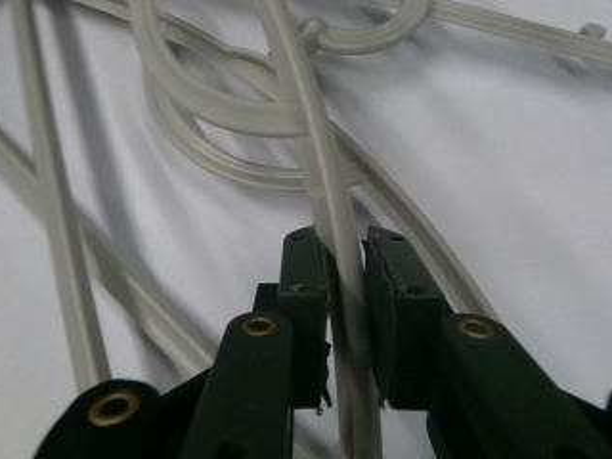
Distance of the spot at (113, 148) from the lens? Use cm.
The depth of the spot at (113, 148) is 17.7 centimetres.
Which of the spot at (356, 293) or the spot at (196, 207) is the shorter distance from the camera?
Looking at the spot at (356, 293) and the spot at (196, 207), what sits nearer the lens is the spot at (356, 293).
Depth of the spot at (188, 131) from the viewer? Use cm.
In camera coordinates, the spot at (188, 131) has a depth of 16.8 centimetres.
